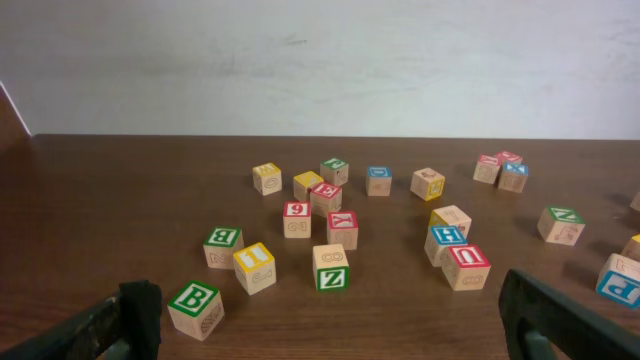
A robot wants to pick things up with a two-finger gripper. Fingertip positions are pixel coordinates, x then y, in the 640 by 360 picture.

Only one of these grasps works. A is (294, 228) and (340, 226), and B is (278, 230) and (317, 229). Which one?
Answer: B

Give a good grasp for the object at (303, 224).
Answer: [[276, 226], [319, 226]]

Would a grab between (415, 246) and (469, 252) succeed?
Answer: Yes

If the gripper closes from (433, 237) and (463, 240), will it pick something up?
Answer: No

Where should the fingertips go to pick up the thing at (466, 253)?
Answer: [[411, 250], [485, 241]]

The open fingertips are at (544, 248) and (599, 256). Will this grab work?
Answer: No

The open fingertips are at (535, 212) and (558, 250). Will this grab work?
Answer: Yes

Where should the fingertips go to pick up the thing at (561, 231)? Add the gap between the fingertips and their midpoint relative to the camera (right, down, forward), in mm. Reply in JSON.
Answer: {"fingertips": [[527, 228], [585, 231]], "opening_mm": 65, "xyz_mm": [276, 58, 377]}

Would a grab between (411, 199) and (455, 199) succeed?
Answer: No

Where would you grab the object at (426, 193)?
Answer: [[405, 177], [450, 201]]

